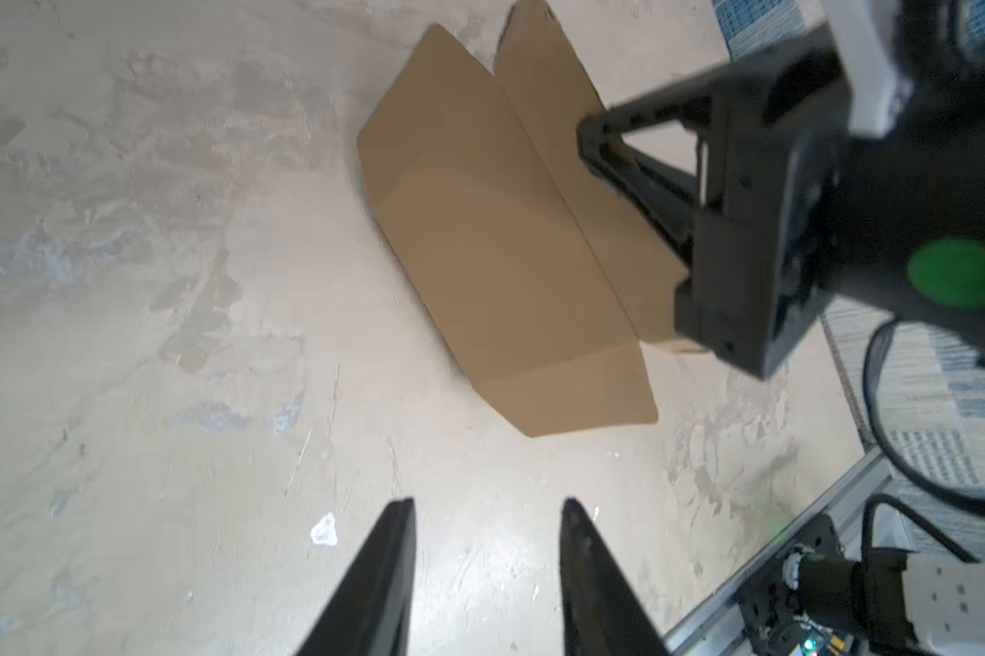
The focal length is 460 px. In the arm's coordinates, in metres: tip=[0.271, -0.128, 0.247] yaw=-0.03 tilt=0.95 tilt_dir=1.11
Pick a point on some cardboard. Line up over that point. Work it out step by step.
Cardboard: pixel (544, 274)
Where the gripper would land: (287, 480)
Gap right in the image: about 0.099 m
Gap up in the image: about 0.100 m
Image right, in the arm's axes = (cos(yaw), sin(yaw)) = (cos(-0.03), sin(-0.03)) = (1.000, -0.030)
Image up, in the arm's axes = (-sin(yaw), cos(yaw)) = (0.030, 1.000)
Move = gap right * image right + gap up * image up = 0.099 * (1.000, -0.030) + 0.100 * (0.030, 1.000) = (0.102, 0.097) m
Target = tip + move = (0.271, -0.128) + (0.102, 0.097) = (0.373, -0.031) m
Distance to move = sqrt(0.102^2 + 0.097^2) = 0.141 m
Lined up before moving (within 0.02 m)? 0.141 >= 0.02, so no
